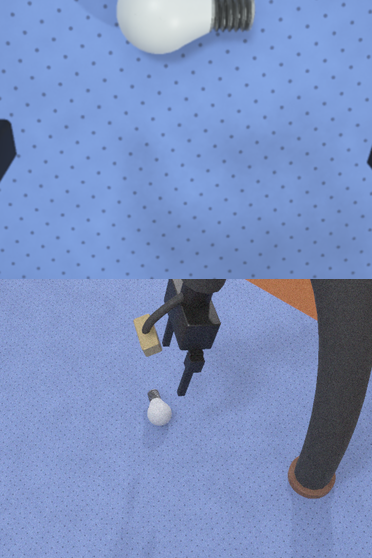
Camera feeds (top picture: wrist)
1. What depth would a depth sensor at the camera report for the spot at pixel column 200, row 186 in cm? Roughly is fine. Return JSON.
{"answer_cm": 29}
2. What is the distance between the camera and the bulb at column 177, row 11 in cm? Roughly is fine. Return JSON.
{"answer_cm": 20}
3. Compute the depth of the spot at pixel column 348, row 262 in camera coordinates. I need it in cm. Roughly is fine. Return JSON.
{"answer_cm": 33}
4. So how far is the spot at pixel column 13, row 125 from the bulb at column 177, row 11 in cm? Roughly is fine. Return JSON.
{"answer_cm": 15}
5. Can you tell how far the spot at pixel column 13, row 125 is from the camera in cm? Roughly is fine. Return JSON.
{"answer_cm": 26}
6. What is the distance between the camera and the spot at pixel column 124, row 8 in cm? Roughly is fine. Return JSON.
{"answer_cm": 21}
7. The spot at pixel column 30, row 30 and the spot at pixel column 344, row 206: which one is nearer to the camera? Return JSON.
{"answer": "spot at pixel column 30, row 30"}
